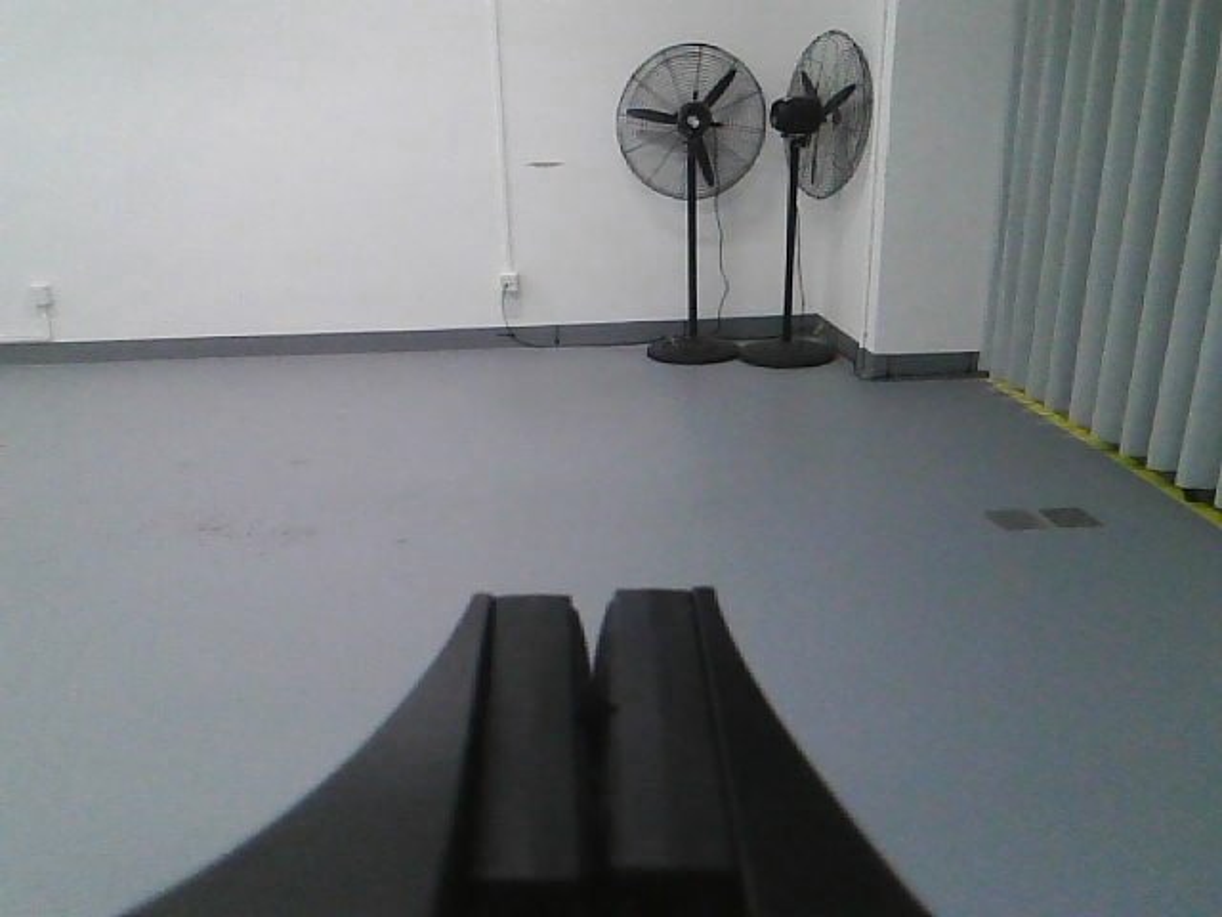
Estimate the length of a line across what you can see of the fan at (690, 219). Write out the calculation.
Actual span ≈ 133.9 cm
Edges: (690, 44), (690, 363)
Span in pixels = 363 - 44 = 319 px
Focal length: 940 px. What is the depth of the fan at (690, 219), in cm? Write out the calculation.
Depth = focal length × actual span / span in pixels = 940 × 133.9 / 319 = 394.6 cm
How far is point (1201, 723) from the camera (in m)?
1.598
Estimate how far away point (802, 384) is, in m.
3.615
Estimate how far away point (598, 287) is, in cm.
431.7
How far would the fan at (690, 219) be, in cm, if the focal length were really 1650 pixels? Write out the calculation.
Depth = focal length × actual span / span in pixels = 1650 × 133.9 / 319 = 692.6 cm
